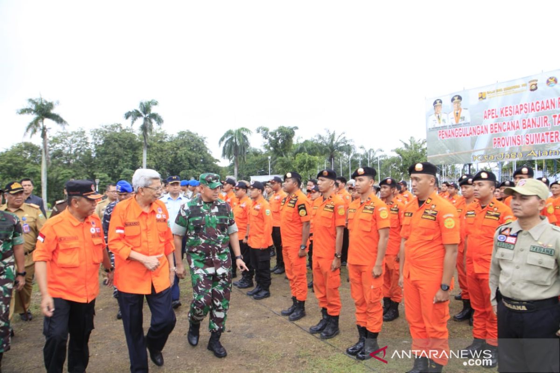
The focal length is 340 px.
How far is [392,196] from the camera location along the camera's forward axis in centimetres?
595

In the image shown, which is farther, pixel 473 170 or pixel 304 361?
pixel 473 170

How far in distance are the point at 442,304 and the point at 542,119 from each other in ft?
40.1

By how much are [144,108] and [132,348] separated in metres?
34.8

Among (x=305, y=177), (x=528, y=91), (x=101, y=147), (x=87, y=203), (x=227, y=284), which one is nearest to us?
(x=87, y=203)

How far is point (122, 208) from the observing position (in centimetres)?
345

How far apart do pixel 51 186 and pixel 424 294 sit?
138 feet

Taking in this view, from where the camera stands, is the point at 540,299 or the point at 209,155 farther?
the point at 209,155

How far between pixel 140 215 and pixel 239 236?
13.3ft

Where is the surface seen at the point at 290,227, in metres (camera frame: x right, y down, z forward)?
(0.16, 0.66, 5.45)

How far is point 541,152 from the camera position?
1217 cm

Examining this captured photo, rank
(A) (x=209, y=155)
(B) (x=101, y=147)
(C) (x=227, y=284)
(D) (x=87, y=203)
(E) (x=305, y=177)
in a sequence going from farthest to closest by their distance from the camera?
(A) (x=209, y=155) > (B) (x=101, y=147) > (E) (x=305, y=177) > (C) (x=227, y=284) > (D) (x=87, y=203)

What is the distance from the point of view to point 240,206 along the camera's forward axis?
24.5ft

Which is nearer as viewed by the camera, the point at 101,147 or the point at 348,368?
the point at 348,368

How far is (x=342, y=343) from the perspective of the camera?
14.1ft

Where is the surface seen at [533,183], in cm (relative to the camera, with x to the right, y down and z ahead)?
(199, -3, 268)

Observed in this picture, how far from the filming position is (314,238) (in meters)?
4.70

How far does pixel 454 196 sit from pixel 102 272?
8.26m

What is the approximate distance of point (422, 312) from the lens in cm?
335

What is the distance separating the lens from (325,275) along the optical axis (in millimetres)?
4578

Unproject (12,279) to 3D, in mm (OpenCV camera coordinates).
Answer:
(-2953, 1022, 3766)

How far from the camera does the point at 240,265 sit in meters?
4.21

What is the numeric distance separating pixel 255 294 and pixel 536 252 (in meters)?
4.81
